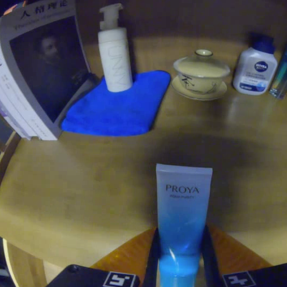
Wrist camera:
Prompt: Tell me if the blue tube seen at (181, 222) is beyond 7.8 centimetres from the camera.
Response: yep

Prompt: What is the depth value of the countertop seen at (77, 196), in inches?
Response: 7.4 inches

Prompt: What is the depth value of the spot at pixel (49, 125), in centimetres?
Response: 22.0 centimetres

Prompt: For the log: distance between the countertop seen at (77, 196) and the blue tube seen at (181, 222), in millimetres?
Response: 136 millimetres

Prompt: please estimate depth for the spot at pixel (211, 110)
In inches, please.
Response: 9.5 inches

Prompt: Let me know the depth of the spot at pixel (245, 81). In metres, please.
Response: 0.230 metres

